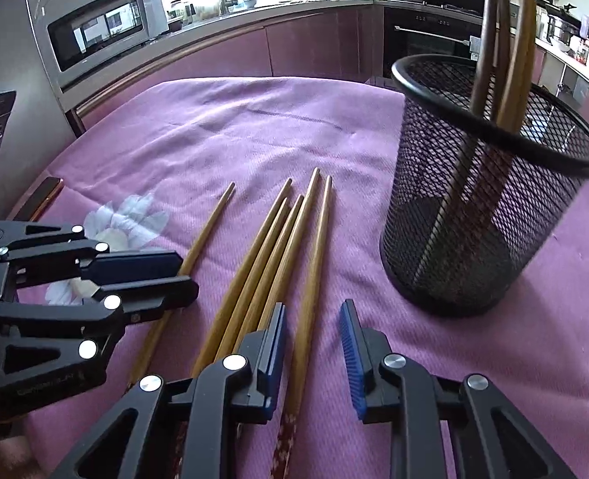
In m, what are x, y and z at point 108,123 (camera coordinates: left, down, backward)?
(0.291, -0.179, -0.331)

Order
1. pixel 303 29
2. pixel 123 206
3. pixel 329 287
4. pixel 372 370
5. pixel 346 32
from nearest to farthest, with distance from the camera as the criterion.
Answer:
pixel 372 370, pixel 329 287, pixel 123 206, pixel 303 29, pixel 346 32

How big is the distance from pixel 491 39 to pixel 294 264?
0.501ft

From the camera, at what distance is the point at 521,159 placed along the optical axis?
0.155 ft

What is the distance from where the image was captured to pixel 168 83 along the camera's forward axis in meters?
0.381

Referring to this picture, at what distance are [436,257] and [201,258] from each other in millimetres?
124

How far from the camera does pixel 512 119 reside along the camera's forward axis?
80mm

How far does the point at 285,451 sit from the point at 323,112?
257mm

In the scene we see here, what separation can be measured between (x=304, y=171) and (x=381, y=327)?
0.120 m

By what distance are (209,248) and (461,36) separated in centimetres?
217.2

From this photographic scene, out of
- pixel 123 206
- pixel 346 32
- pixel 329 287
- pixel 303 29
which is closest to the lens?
pixel 329 287

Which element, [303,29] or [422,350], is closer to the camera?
[422,350]

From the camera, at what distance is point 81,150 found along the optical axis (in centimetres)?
29.6

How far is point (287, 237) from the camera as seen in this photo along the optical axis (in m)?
0.155

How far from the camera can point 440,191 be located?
80mm

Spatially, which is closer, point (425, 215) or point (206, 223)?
point (425, 215)

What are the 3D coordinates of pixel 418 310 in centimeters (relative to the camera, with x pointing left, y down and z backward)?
(-5.8, 3.3, -11.8)

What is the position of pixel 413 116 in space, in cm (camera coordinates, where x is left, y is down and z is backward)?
(-3.8, -4.0, -7.7)

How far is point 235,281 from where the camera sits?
0.459ft

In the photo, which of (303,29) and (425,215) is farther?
(303,29)

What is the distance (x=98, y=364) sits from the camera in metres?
0.073

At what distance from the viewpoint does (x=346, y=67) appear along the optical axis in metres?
1.473
